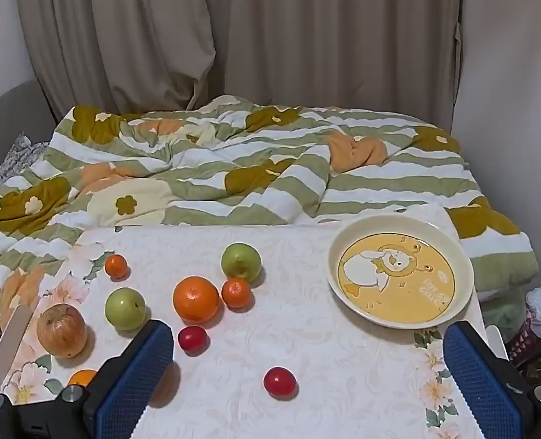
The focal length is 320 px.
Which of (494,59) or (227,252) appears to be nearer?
(227,252)

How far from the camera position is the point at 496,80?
2.781 feet

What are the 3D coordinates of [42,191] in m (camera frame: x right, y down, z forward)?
(-0.818, -0.108, 0.928)

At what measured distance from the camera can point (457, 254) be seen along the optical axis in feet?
1.264

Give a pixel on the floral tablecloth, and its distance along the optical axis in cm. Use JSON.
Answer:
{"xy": [306, 426], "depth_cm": 26.7}

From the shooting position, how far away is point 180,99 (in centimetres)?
144.4

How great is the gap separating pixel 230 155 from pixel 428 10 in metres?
1.080

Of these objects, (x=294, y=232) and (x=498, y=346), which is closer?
(x=498, y=346)

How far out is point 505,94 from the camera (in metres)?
0.812

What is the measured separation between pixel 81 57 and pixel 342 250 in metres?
1.634

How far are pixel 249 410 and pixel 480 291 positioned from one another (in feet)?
1.677

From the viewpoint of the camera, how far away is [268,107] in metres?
1.352

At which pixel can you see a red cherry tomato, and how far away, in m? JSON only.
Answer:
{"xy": [280, 381], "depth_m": 0.289}

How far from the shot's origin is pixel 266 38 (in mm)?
1307

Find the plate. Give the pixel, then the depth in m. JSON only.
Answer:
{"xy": [457, 254], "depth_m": 0.385}

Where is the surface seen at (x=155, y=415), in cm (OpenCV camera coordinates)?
(-13.0, 20.7, 28.3)

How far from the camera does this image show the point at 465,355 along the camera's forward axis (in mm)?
81

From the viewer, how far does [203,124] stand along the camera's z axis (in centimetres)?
121.9

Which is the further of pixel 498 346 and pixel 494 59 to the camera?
pixel 494 59

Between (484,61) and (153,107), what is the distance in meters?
1.470
